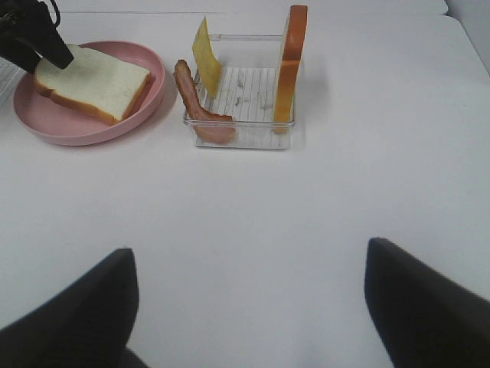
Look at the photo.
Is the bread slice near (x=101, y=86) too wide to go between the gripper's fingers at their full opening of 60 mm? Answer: yes
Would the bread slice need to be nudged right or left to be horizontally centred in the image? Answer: right
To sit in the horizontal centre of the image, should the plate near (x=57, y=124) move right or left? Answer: right
